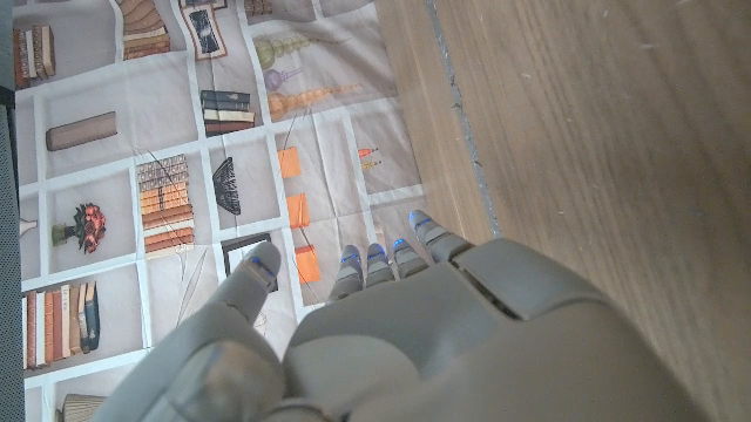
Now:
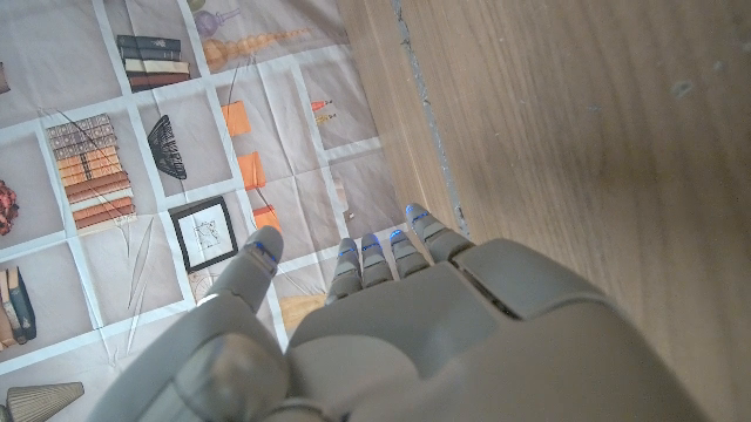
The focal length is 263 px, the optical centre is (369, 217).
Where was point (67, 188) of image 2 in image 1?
[144, 216]
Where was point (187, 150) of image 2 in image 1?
[244, 189]
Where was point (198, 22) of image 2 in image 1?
[267, 79]
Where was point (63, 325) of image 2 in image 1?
[120, 340]
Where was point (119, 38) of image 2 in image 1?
[202, 92]
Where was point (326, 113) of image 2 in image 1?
[372, 159]
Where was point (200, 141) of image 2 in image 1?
[255, 181]
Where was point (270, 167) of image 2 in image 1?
[315, 208]
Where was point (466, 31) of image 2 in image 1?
[526, 104]
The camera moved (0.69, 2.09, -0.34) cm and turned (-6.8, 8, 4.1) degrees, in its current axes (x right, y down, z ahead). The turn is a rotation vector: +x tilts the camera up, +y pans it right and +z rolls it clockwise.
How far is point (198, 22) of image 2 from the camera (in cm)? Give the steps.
In image 1: (267, 79)
Lens distortion: small, but non-square pixels can throw off triangulation
Depth ≈ 49.1 cm
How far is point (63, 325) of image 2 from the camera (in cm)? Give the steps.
In image 1: (120, 340)
Lens distortion: small, but non-square pixels can throw off triangulation
Depth ≈ 45.7 cm
